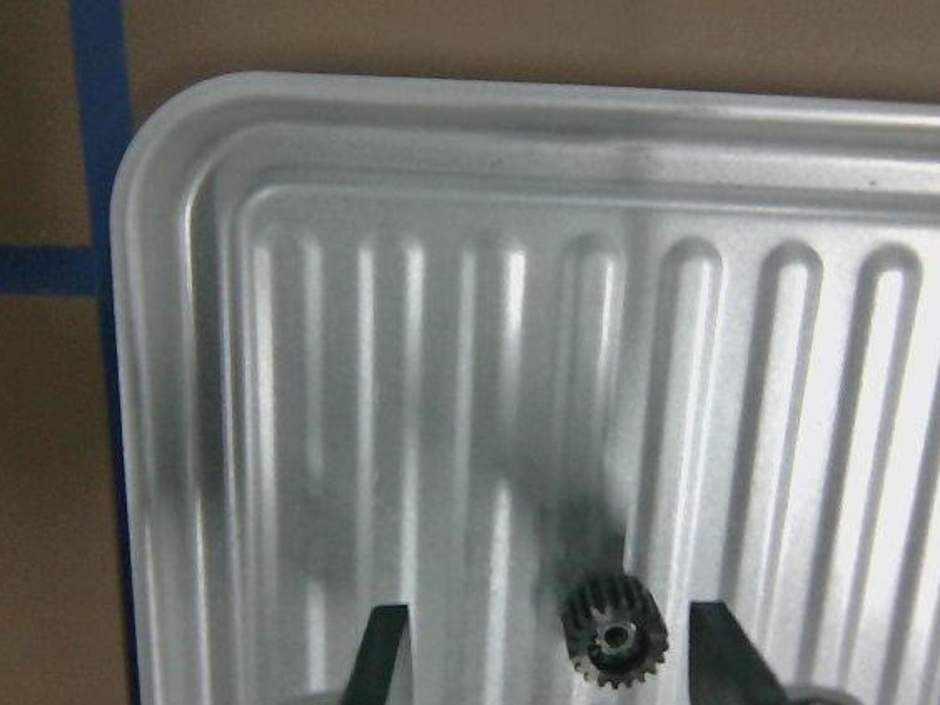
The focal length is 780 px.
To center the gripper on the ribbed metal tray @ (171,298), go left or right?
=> left
